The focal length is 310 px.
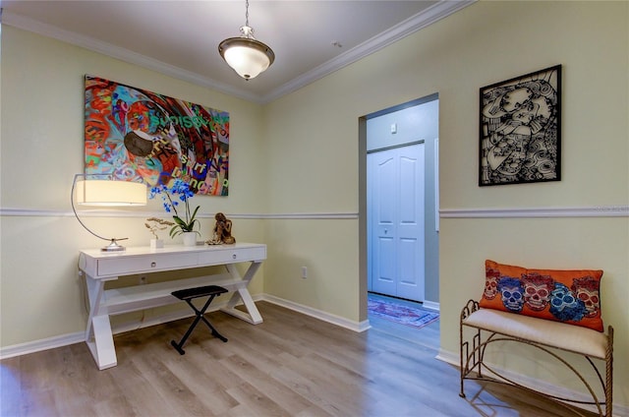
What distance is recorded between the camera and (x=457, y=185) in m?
2.25

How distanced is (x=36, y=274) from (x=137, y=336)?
0.93 metres

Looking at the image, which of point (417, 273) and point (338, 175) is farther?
point (417, 273)

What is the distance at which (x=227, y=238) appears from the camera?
125 inches

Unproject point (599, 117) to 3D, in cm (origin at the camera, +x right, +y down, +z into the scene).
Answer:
(157, -50, 169)

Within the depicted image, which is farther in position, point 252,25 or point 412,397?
point 252,25

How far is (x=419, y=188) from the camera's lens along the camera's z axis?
384 cm

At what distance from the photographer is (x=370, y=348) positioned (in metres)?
2.47

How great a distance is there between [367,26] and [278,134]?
1679 millimetres

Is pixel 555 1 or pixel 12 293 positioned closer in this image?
pixel 555 1

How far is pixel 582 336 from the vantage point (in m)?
1.45

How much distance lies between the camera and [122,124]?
2.85 metres

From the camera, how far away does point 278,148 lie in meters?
3.83

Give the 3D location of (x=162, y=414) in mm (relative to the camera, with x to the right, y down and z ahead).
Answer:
(-812, 1102, 1638)

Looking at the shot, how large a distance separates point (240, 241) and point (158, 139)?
1447mm

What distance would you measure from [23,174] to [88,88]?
89 cm

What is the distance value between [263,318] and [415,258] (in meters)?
1.99

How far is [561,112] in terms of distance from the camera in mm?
1796

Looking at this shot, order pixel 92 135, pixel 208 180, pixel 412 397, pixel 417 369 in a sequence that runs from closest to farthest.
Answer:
pixel 412 397 < pixel 417 369 < pixel 92 135 < pixel 208 180

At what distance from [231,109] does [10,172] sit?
2.12 metres

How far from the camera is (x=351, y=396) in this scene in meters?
1.80

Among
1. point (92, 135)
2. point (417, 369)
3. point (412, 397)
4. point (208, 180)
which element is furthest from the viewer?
point (208, 180)

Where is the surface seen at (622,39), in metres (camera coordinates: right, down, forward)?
(1.64, -0.90, 1.63)
